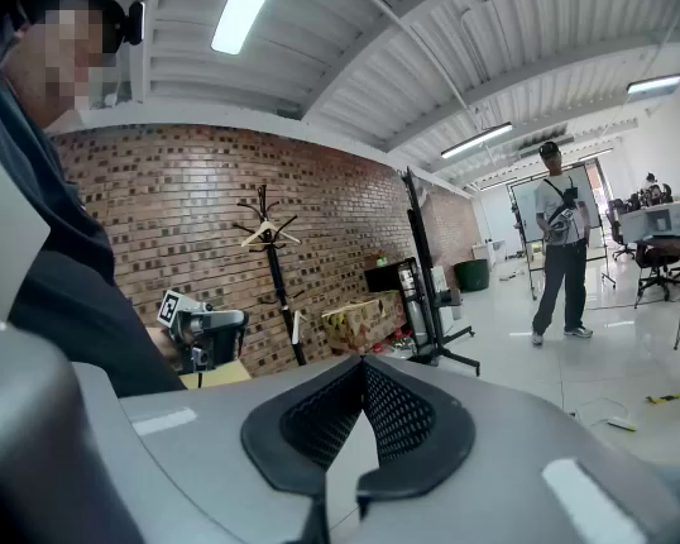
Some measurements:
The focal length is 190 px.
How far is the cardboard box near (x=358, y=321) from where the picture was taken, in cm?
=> 131.1 centimeters
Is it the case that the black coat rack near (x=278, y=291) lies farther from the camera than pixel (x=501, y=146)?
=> No
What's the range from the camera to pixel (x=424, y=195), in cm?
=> 131.8 centimeters
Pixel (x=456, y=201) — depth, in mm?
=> 4487 millimeters
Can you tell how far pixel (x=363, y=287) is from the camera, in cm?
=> 192.8 centimeters
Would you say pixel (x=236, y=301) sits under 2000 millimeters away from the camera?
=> Yes
